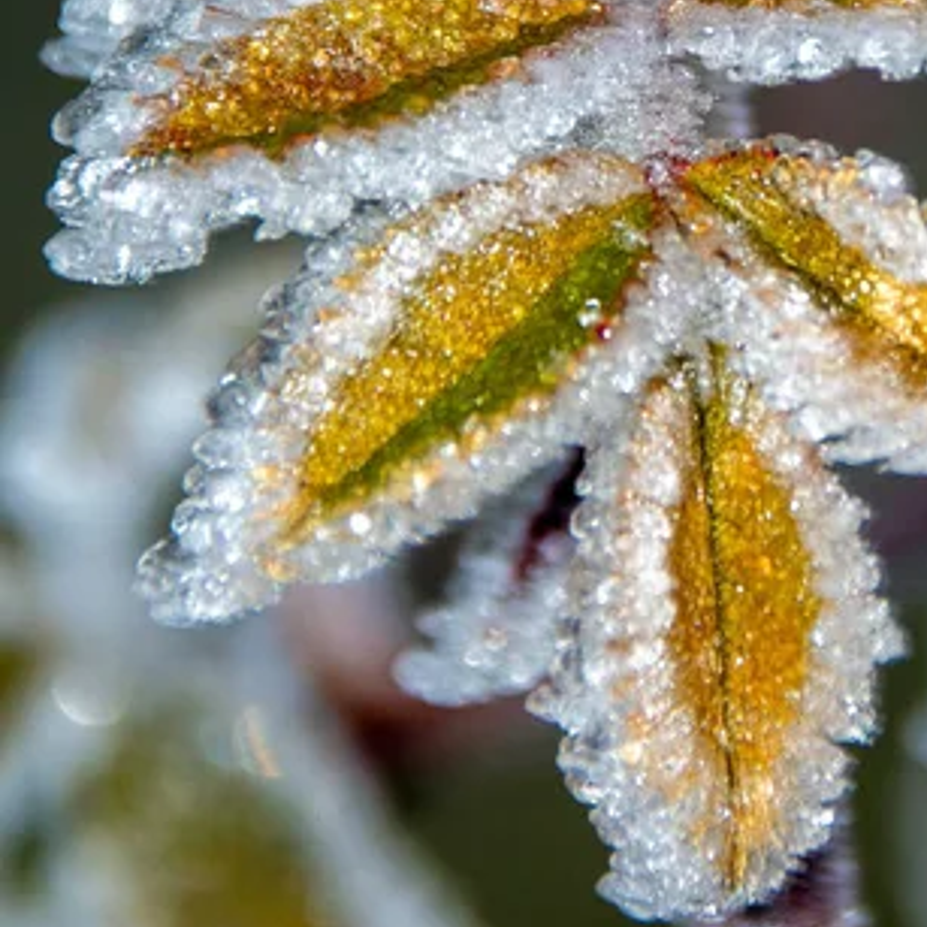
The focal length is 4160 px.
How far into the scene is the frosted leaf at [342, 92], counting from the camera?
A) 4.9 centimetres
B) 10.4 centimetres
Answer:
B) 10.4 centimetres
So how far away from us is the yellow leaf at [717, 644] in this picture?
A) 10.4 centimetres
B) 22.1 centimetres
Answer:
A) 10.4 centimetres
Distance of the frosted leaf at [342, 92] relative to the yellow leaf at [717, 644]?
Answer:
1.7 centimetres
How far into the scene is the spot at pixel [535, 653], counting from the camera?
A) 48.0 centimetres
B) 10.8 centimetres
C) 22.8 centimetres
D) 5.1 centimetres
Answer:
B) 10.8 centimetres
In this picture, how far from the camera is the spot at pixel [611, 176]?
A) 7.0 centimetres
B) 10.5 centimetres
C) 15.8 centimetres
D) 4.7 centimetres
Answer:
B) 10.5 centimetres
